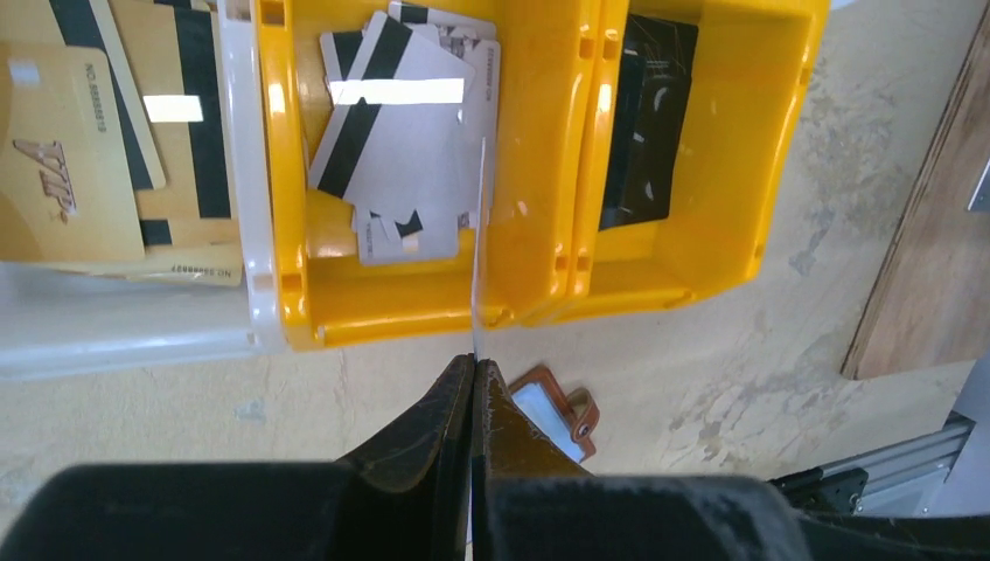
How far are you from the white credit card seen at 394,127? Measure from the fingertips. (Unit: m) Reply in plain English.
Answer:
The gap between the jaw tips and the white credit card seen at 394,127 is about 0.150 meters.
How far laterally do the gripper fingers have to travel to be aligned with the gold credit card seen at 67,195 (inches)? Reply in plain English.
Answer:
To be in line with the gold credit card seen at 67,195, the fingertips should slide 7.1 inches to the left.
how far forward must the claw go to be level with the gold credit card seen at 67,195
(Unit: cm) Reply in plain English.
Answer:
To be level with the gold credit card seen at 67,195, the gripper must still advance 9.1 centimeters.
